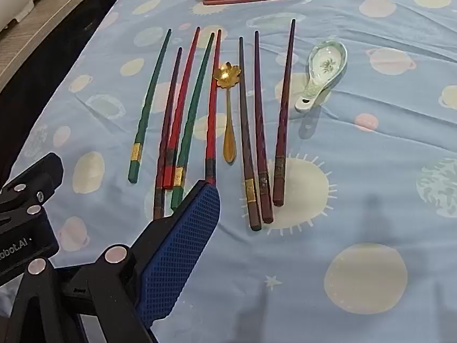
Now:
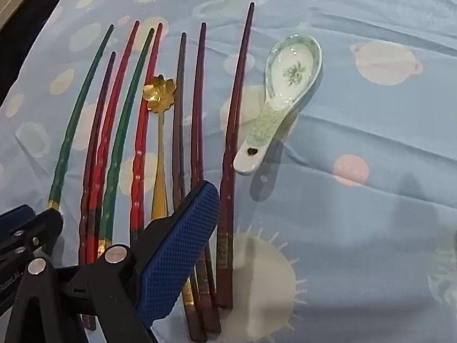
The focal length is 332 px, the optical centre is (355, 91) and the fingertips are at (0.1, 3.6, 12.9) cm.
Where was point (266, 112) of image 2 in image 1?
[311, 85]
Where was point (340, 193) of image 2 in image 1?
[359, 135]
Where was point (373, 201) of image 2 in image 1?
[381, 140]
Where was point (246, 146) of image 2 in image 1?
[301, 99]
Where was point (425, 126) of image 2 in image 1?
[416, 99]
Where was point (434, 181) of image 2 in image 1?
[422, 130]
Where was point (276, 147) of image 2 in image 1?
[316, 108]
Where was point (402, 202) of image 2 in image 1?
[400, 141]
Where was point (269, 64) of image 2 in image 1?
[311, 58]
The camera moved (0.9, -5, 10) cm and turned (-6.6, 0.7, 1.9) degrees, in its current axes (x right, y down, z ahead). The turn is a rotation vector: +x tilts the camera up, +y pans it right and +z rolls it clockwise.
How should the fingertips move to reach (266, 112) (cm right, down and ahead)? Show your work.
In image 1: (311, 85)
Lens distortion: small
Corrected for the turn = (311, 85) rotated by (6.6, -0.7, -1.9) degrees = (306, 48)
Parallax in y = 48 - 112 = -64 px
Pixels from centre = 48 - 91 = -43 px
Depth = (focal length * move down - pixels from centre * move ahead) / parallax = (332 * (-5) - (-43) * 10) / (-64) = (-1660 - (-430)) / (-64) = -1230 / (-64) = 19.2 cm
Right of the camera ~ -5.3 cm
Down from the camera ~ 1.3 cm
From the fingertips = (right, down, depth) - fingertips = (-5.3, 1.3, 19.2) - (0.1, 3.6, 12.9) = (-5.4, -2.3, 6.3) cm
Would closing now pinch that exact spot? no
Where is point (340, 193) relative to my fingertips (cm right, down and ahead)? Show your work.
In image 1: (359, 135)
Lens distortion: small
Corrected for the turn = (359, 135) rotated by (6.6, -0.7, -1.9) degrees = (356, 96)
Parallax in y = 96 - 193 = -97 px
Pixels from centre = 96 - 91 = 5 px
Depth = (focal length * move down - pixels from centre * move ahead) / parallax = (332 * (-5) - 5 * 10) / (-97) = (-1660 - 50) / (-97) = -1710 / (-97) = 17.6 cm
Right of the camera ~ -0.8 cm
Down from the camera ~ 5.6 cm
From the fingertips = (right, down, depth) - fingertips = (-0.8, 5.6, 17.6) - (0.1, 3.6, 12.9) = (-0.9, 2.0, 4.7) cm
Would closing now pinch that exact spot? no
